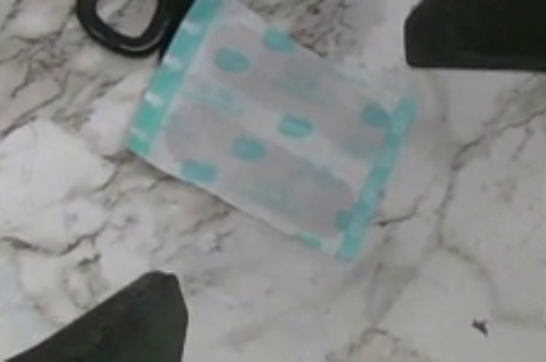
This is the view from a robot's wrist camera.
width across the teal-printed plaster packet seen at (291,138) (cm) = 6
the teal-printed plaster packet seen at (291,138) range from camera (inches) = 13
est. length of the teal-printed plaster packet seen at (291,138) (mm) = 88
